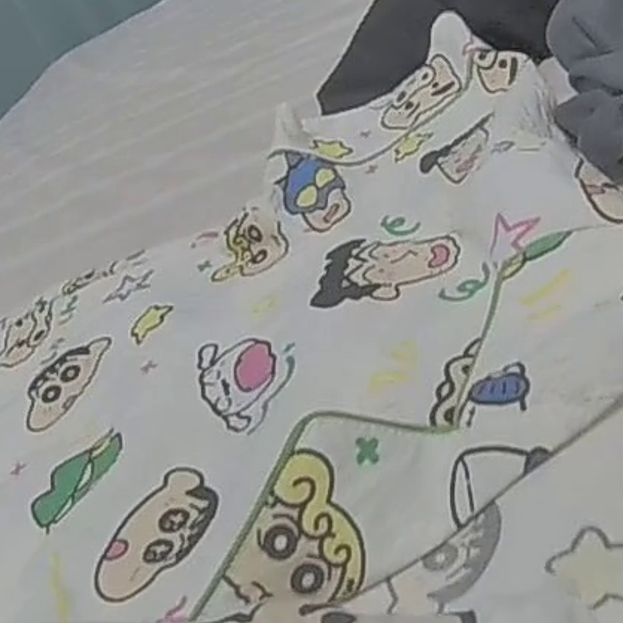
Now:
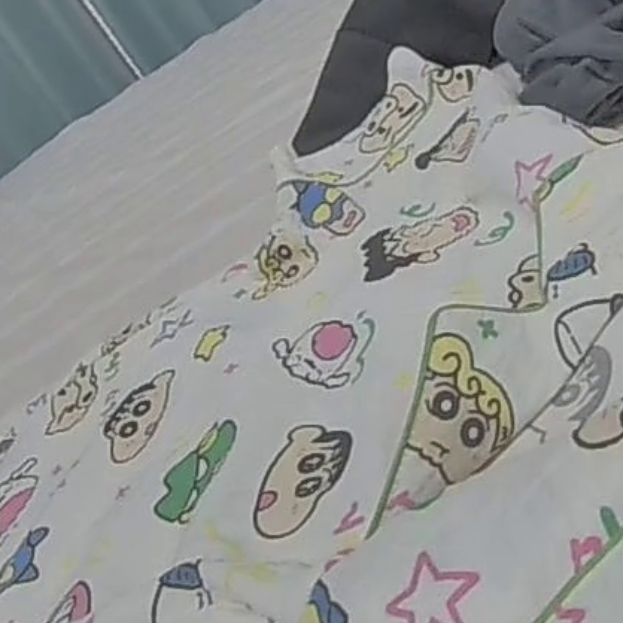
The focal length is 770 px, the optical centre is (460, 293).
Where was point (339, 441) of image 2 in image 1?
[206, 505]
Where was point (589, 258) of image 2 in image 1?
[523, 387]
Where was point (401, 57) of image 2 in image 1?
[448, 24]
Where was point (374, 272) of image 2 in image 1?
[324, 295]
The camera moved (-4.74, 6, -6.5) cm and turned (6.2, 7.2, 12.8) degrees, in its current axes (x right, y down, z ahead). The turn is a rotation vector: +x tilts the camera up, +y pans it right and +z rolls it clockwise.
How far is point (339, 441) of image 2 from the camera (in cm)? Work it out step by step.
Match in image 1: (206, 505)
Lens distortion: too large to triangulate
Depth by eye: about 28.8 cm
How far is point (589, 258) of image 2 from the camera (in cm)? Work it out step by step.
Match in image 1: (523, 387)
Lens distortion: small
Corrected for the turn = (523, 387) rotated by (-6.2, -7.2, -12.8) degrees = (456, 466)
Disparity in y = 466 - 258 = 208 px
Pixels from centre = 466 - 293 = 173 px
Depth = (focal length * move down - pixels from centre * move ahead) / disparity = (770 * 6 - 173 * (-6.5)) / 208 = (4620 - (-1124.5)) / 208 = 5744.5 / 208 = 27.6 cm
